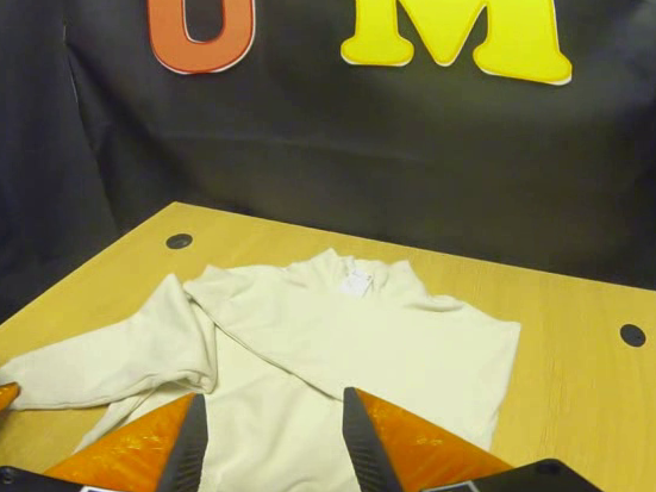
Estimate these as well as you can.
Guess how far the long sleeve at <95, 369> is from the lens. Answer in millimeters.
About 419 millimeters.
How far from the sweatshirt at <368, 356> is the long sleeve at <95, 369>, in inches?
About 14.1 inches.
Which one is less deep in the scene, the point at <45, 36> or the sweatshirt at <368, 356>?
The sweatshirt at <368, 356>.
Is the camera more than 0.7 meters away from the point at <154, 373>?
No.
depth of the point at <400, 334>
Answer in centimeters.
About 48.4 centimeters.
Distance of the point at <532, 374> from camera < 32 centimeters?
No.
